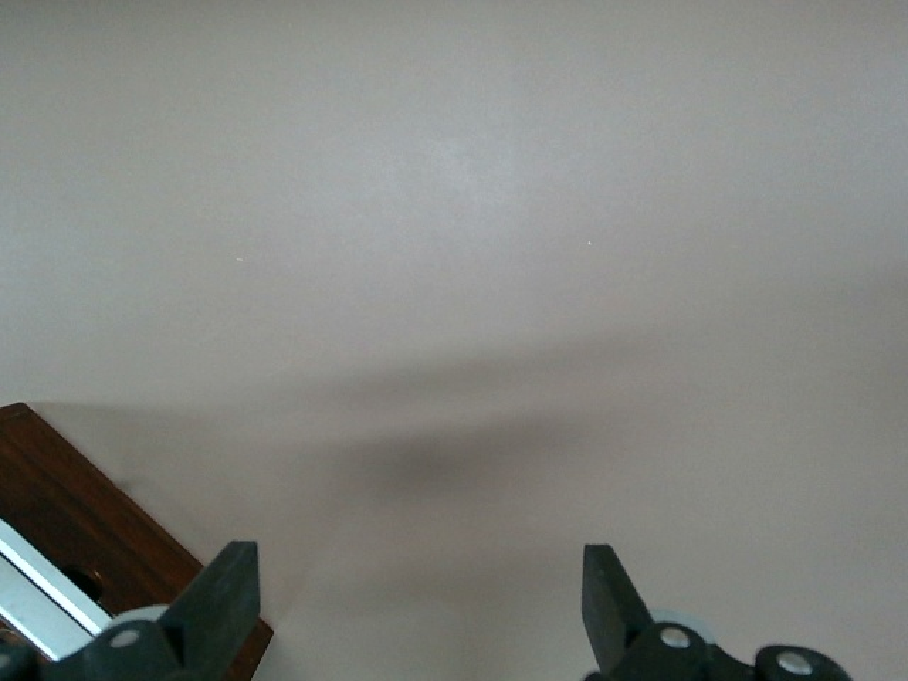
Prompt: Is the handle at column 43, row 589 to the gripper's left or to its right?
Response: I'd say left.

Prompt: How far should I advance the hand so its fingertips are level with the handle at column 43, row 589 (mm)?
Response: It's 235 mm.

